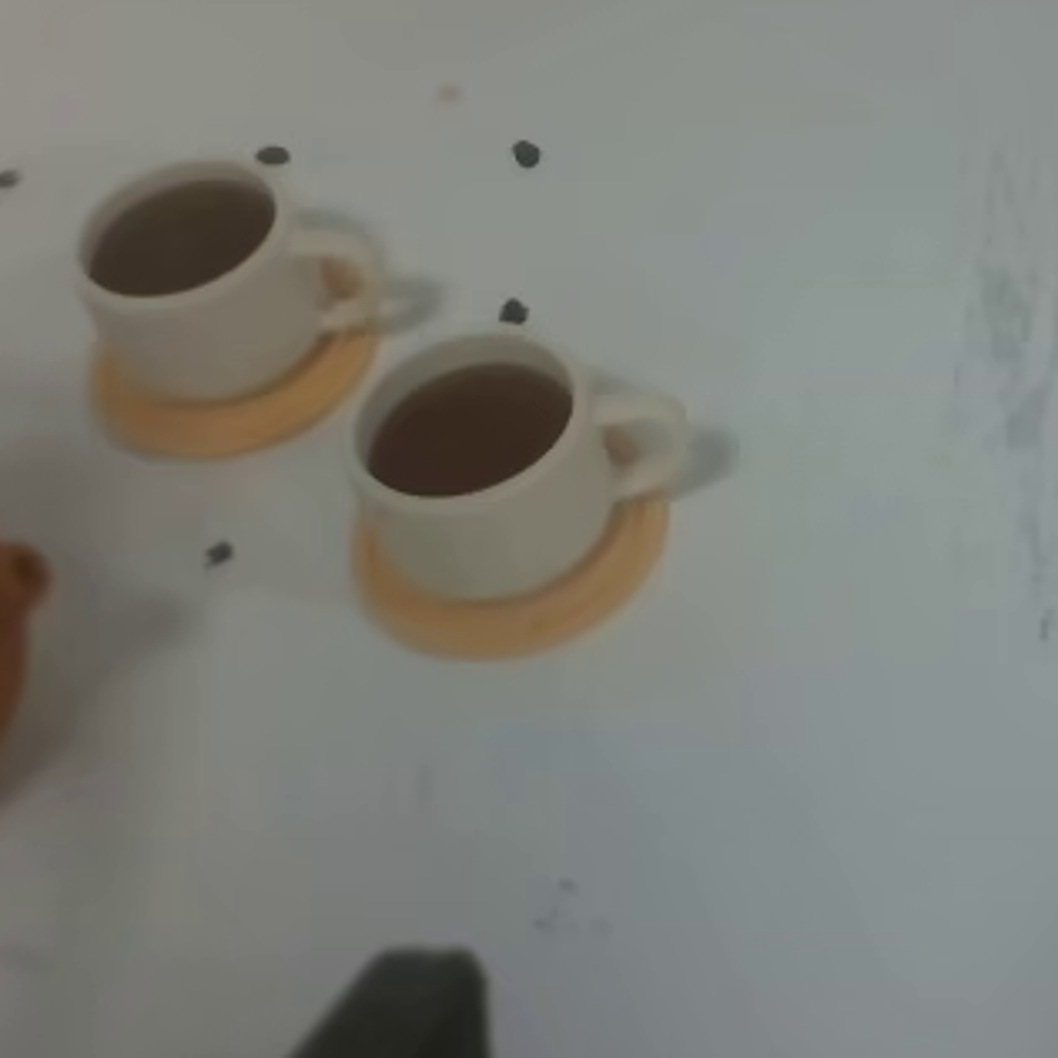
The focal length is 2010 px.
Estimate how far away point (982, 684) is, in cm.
42.4
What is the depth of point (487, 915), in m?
0.404
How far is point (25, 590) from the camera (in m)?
0.437
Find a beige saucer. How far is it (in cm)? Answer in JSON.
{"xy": [155, 426], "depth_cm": 50.1}
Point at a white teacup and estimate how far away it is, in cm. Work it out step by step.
Pixel: (507, 493)
Endpoints: (387, 552), (585, 376)
Apparent span = sqrt((585 - 387)^2 + (552 - 376)^2) = 265 px
Real span ≈ 5.7 cm
Depth = focal length * real span / apparent span = 2010 * 5.7 / 265 = 43.2 cm
